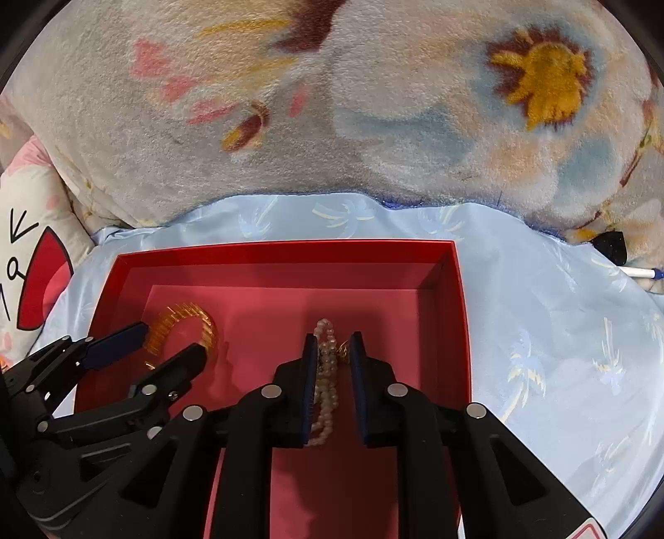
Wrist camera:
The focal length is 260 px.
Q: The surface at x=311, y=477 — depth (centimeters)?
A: 11.0
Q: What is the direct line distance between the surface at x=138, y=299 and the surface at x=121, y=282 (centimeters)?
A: 2.3
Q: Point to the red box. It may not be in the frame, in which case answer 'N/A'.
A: x=462, y=315
